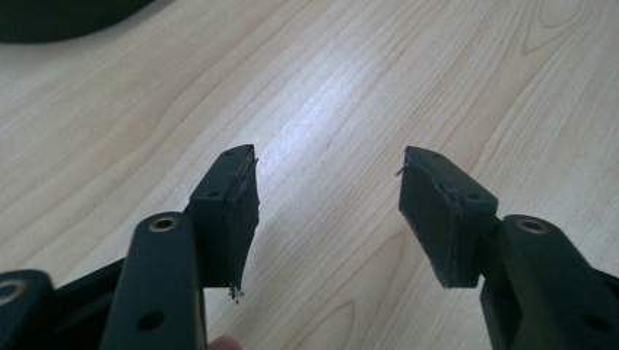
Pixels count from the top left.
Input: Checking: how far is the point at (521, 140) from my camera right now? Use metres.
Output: About 0.172 m.
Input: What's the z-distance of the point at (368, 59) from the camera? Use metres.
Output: About 0.181 m.
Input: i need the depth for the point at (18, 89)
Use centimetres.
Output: About 15.5 cm.
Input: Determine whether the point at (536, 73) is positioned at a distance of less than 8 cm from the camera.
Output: Nope.
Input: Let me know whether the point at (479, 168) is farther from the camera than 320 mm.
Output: Nope.
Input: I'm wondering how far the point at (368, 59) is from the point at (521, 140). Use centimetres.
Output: About 9.5 cm.
